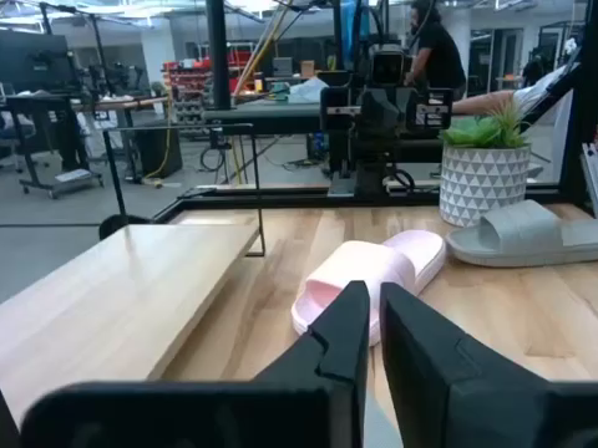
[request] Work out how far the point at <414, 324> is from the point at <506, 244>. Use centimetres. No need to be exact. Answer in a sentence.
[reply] Taking depth into account, the point at <414, 324> and the point at <506, 244> are 39 centimeters apart.
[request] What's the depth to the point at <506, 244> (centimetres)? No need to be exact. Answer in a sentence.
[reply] The picture puts the point at <506, 244> at a depth of 42 centimeters.
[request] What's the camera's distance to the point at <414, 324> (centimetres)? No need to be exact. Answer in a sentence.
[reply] The estimated depth of the point at <414, 324> from the camera is 8 centimeters.
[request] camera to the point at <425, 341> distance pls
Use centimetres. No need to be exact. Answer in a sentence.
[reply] The distance from the camera to the point at <425, 341> is 7 centimeters.
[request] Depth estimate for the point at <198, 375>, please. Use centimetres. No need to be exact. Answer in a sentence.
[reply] The camera's distance to the point at <198, 375> comes out to 31 centimeters.
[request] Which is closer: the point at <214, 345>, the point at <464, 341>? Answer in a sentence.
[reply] Comparing the point at <214, 345> and the point at <464, 341>, the smaller distance from the camera belongs to the point at <464, 341>.
